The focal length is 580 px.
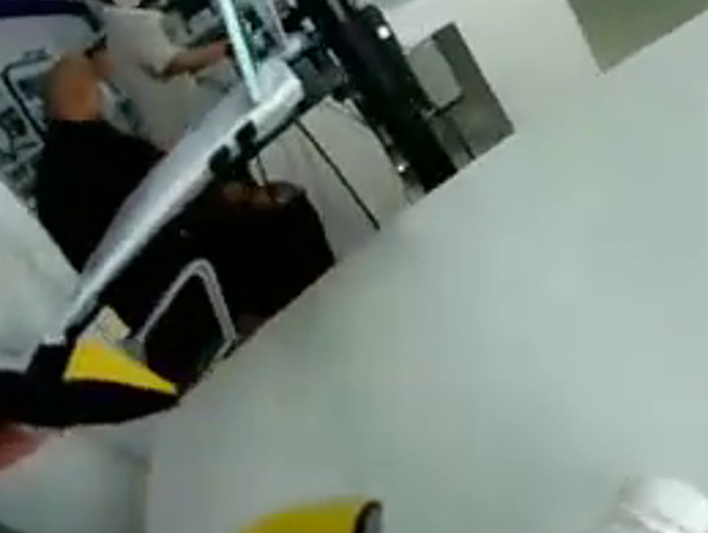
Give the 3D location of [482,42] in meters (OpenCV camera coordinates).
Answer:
(0.379, -0.726, 1.727)

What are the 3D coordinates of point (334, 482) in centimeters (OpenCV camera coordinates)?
(-1.6, 11.6, 30.0)

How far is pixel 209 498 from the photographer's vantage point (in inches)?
14.65

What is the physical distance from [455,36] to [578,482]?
1723 mm

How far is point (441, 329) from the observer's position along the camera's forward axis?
335 mm

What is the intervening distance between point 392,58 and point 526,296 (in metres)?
0.320

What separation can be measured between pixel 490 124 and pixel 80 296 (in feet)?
5.537

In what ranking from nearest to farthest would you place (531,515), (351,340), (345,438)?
(531,515), (345,438), (351,340)

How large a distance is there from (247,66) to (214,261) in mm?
1136

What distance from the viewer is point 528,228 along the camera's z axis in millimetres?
354

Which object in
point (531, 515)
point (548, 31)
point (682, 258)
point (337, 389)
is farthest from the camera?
point (548, 31)

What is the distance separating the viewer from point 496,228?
380 millimetres

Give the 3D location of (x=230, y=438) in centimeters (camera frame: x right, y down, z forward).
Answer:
(-9.7, 12.2, 40.7)

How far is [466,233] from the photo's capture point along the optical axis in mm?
396

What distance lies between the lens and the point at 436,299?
0.362 metres

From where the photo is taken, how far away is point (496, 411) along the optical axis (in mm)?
261

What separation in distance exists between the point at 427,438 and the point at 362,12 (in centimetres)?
41.2

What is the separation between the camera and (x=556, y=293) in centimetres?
29.3

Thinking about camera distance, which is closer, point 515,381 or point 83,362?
point 83,362

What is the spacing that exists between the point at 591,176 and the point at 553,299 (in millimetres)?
111

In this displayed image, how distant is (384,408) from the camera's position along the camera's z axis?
1.043 ft

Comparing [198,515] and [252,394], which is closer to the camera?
[198,515]

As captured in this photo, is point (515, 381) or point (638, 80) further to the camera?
point (638, 80)
